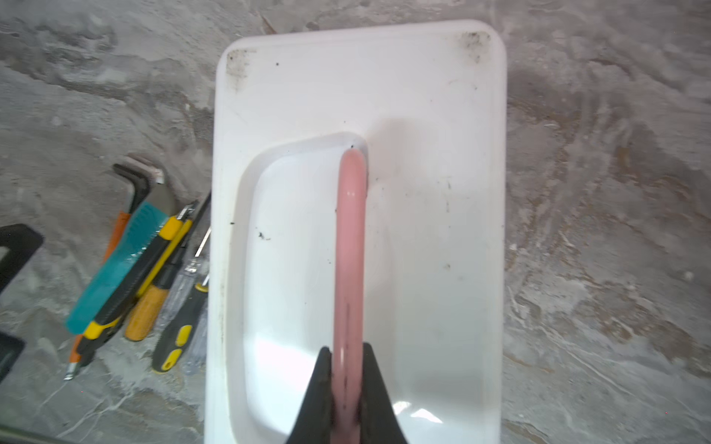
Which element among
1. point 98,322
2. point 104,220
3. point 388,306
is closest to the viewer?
point 388,306

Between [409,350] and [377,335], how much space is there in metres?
0.015

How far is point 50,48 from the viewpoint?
0.258 m

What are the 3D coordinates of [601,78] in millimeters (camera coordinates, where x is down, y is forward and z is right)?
(-122, 240, 220)

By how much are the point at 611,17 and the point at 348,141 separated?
298 millimetres

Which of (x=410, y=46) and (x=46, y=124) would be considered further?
(x=46, y=124)

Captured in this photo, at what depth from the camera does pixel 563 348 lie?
9.36 inches

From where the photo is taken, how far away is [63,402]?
25.2 centimetres

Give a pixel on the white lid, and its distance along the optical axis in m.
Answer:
(443, 173), 0.114 m

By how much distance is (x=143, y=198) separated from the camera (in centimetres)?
24.8

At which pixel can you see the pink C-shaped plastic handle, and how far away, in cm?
(350,230), 7.9 cm

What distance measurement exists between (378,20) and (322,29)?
5.7 centimetres

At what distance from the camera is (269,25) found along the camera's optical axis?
250 millimetres

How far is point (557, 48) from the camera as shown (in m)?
0.241

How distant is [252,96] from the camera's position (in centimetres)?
11.7

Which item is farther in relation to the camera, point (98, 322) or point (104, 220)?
point (104, 220)

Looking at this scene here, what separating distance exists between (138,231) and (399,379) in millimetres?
265

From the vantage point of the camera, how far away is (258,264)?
11.8cm

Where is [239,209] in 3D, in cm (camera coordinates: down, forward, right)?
(-0.6, 11.7, -5.7)
